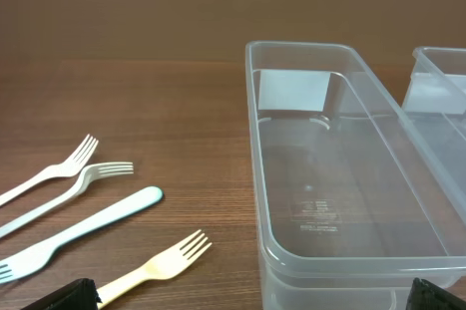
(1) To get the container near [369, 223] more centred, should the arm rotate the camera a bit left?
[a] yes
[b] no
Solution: b
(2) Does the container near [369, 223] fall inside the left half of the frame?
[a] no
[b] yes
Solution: a
